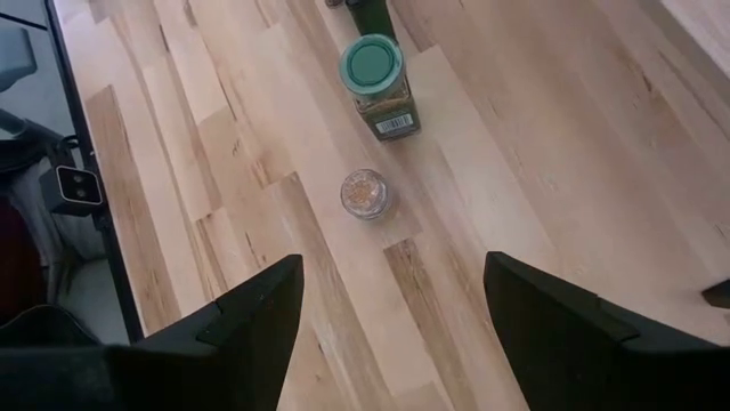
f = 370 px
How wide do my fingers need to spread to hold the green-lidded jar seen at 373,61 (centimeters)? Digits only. 4
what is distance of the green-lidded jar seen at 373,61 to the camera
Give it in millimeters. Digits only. 254
